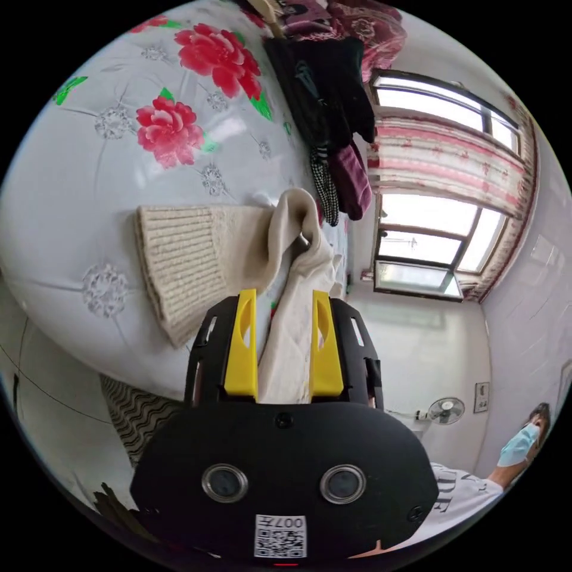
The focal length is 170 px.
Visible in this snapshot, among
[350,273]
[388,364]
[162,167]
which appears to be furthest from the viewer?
[350,273]

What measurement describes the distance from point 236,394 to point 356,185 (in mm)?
574

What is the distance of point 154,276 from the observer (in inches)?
4.07

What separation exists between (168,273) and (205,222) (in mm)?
63

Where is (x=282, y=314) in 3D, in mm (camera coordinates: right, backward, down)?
(-12, -306, 43)

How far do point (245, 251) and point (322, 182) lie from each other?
43.9 centimetres

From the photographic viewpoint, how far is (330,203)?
1.815ft

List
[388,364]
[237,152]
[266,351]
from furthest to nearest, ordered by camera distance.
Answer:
[388,364] → [266,351] → [237,152]

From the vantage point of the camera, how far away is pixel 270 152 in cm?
22.8

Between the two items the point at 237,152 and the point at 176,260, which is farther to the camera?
the point at 237,152

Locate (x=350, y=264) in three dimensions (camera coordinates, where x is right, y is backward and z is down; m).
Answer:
(0.897, -2.331, -0.388)

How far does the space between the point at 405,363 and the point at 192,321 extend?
2.408m

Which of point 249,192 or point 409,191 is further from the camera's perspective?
point 409,191

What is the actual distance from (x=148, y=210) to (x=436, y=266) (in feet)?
9.995

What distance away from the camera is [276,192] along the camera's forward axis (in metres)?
0.269

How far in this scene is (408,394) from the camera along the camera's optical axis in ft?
4.839

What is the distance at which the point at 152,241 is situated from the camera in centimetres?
9.9

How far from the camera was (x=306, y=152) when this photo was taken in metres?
0.386

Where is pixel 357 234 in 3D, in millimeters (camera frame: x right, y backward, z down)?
(905, -2011, -745)

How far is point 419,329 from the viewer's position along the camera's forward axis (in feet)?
6.263

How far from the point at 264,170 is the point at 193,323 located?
245 millimetres

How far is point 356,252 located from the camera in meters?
2.217
